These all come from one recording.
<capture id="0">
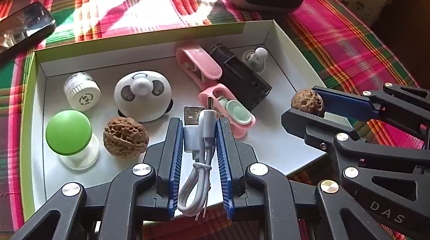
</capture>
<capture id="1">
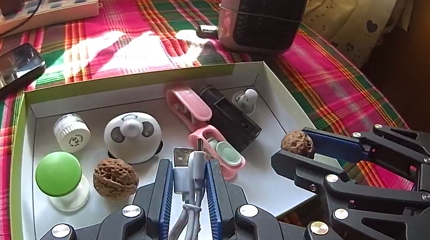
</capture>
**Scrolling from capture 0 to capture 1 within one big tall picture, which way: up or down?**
up

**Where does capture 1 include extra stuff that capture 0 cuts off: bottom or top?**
top

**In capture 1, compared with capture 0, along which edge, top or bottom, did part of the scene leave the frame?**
bottom

